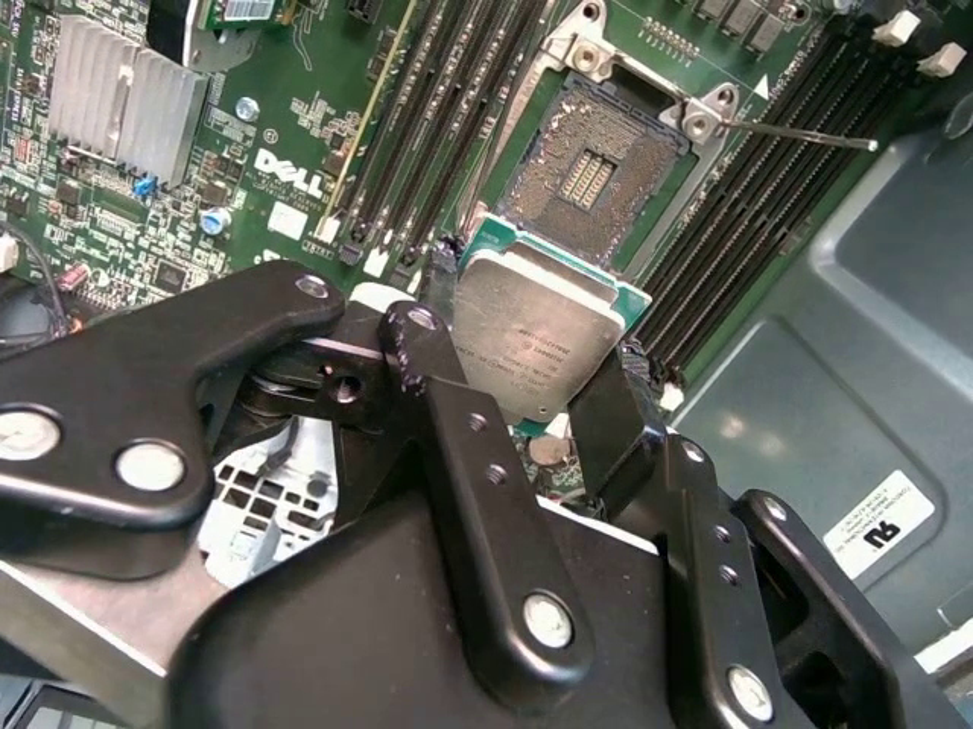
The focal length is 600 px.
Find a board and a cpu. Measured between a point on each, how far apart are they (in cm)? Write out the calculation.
Board: at (228, 198), depth ≈ 23.0 cm
Cpu: at (535, 342), depth ≈ 14.7 cm
Offset in the image plane ≈ 12.5 cm
Depth offset = 23.0 − 14.7 = 8.3 cm
Total distance = √(offset in the image plane² + depth offset²) = √(12.5² + 8.3²) = 15.0 cm
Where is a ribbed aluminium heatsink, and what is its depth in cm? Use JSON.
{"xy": [122, 99], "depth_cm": 20.5}
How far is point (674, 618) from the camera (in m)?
0.080
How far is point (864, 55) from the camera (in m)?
0.201
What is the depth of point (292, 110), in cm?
21.4
